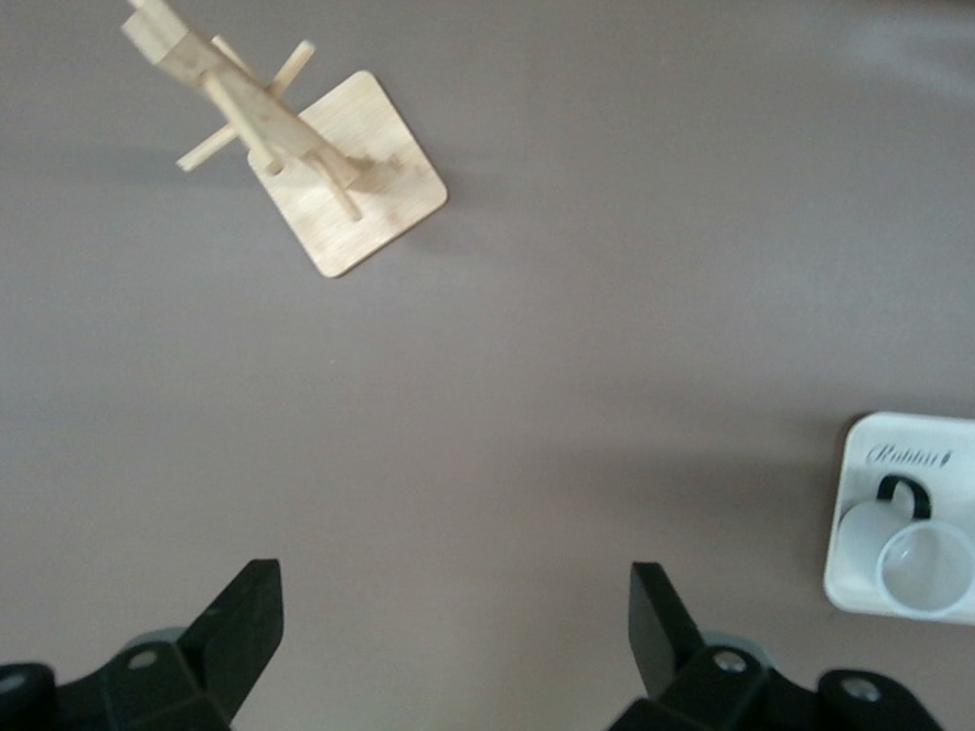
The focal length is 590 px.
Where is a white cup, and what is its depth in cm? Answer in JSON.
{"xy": [916, 556], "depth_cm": 61.6}
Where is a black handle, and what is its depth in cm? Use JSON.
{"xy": [885, 494], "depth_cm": 62.8}
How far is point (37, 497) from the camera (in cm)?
69.0
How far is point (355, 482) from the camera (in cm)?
67.0
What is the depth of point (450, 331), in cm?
64.7
